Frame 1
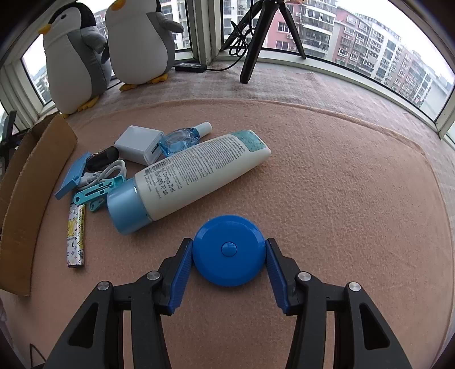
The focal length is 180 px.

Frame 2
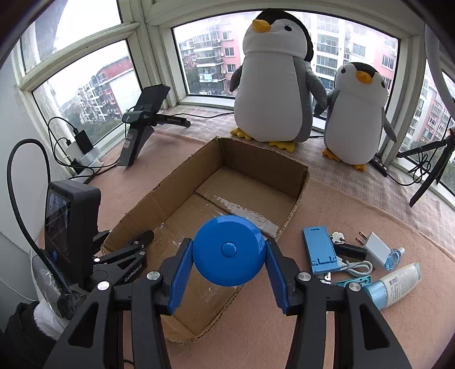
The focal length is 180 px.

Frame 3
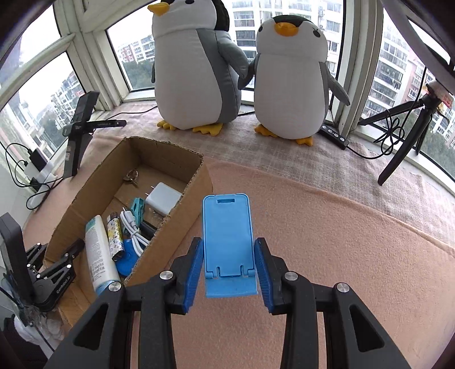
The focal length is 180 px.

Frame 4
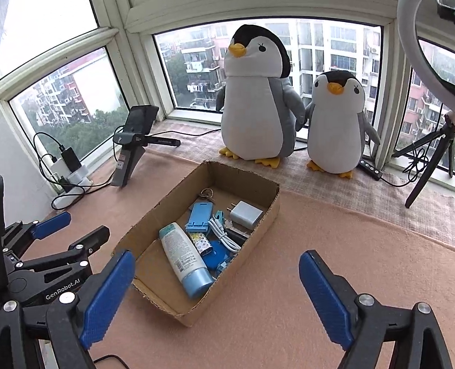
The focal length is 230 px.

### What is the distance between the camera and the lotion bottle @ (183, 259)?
Around 32.1 cm.

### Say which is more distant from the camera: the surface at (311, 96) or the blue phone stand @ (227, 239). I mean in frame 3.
The surface at (311, 96).

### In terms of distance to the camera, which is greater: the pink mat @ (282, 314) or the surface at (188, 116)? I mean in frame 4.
It's the surface at (188, 116).

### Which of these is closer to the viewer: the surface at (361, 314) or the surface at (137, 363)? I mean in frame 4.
It looks like the surface at (361, 314) is nearer.

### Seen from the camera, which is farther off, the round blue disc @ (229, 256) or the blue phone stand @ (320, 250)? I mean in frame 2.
The blue phone stand is the farther one.

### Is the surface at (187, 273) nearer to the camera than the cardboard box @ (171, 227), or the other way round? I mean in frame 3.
The surface at (187, 273) is closer.

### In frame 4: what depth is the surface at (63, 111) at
That's 52.3 cm.

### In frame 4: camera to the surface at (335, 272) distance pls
Around 30.1 cm.

